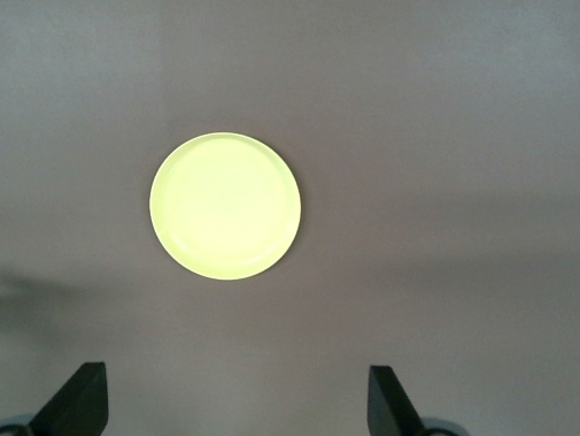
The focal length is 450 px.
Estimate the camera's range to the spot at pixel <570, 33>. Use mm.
514
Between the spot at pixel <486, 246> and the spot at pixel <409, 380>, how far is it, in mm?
213
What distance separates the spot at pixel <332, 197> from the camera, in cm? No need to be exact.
56
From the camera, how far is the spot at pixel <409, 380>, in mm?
626
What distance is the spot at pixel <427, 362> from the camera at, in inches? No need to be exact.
24
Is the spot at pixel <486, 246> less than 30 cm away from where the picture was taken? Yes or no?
no
